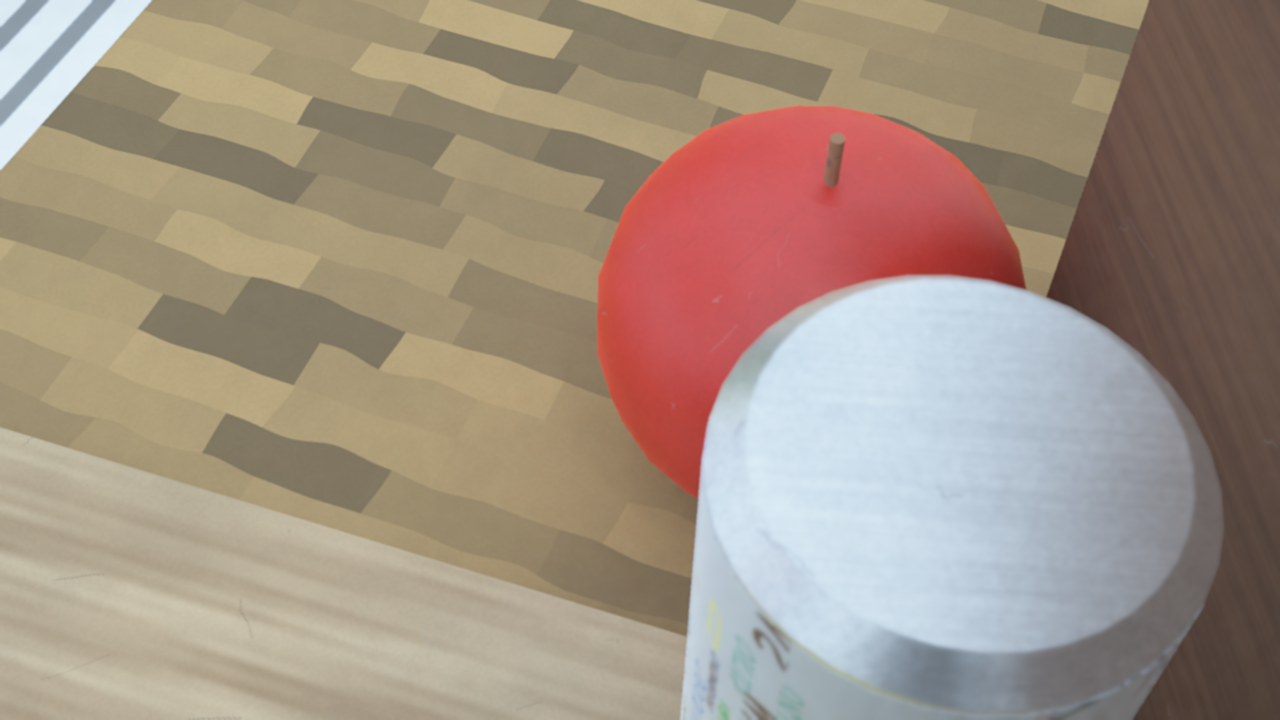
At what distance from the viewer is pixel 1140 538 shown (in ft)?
0.50

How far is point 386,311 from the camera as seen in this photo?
1.118 feet

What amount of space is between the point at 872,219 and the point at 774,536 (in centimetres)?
11.9

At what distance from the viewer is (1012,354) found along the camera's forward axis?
0.17 metres

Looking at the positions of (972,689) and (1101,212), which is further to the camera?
(1101,212)

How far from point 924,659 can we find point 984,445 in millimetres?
25

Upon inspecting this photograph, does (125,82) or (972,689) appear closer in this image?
(972,689)

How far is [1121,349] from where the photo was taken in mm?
166

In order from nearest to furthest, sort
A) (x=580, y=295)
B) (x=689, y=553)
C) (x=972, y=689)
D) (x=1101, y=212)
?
1. (x=972, y=689)
2. (x=1101, y=212)
3. (x=689, y=553)
4. (x=580, y=295)

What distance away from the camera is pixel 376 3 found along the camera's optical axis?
402 mm

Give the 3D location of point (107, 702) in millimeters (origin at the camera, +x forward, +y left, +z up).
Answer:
(284, 96, -62)

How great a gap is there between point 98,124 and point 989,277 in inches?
8.71

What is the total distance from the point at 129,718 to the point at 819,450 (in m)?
0.17

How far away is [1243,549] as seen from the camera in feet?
0.74

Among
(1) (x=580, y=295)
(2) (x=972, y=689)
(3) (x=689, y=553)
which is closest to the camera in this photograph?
(2) (x=972, y=689)

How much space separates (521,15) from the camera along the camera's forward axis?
40.0cm

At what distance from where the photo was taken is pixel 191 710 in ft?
0.93

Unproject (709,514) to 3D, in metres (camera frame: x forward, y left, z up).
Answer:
(0.159, -0.007, -0.016)

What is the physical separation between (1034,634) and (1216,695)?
0.11 metres

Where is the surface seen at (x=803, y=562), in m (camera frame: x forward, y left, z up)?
(0.150, -0.016, -0.019)

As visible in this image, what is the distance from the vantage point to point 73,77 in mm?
1431

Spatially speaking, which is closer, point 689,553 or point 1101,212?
point 1101,212
